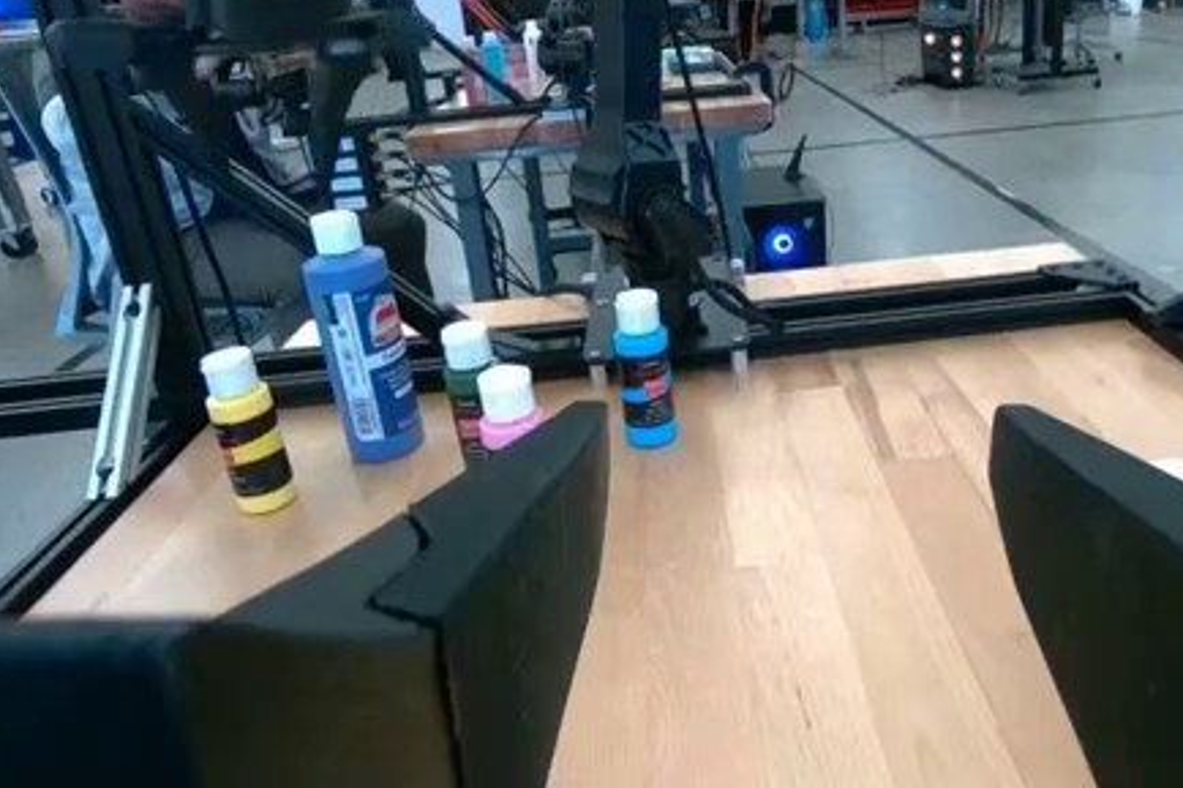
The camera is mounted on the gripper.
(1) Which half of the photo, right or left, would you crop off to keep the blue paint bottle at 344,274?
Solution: right
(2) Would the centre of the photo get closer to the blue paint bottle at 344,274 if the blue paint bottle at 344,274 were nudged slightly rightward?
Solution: yes
